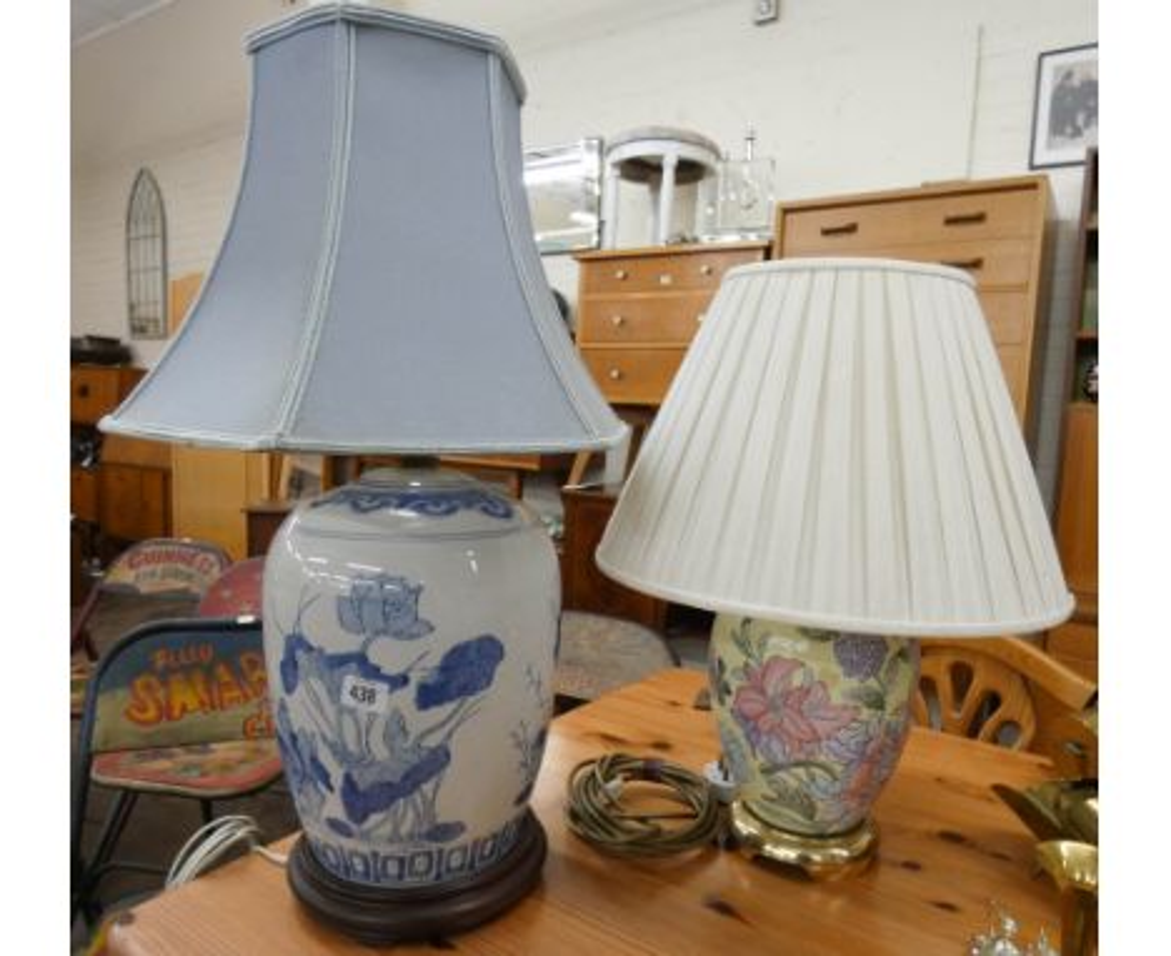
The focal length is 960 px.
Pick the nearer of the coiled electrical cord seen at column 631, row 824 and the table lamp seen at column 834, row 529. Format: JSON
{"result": "table lamp"}
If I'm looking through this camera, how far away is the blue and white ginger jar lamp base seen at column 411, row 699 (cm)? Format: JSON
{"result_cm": 68.0}
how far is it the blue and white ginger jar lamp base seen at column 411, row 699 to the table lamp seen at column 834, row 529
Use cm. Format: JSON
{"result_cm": 32.8}
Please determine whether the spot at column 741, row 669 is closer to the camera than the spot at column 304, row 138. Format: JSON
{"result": false}
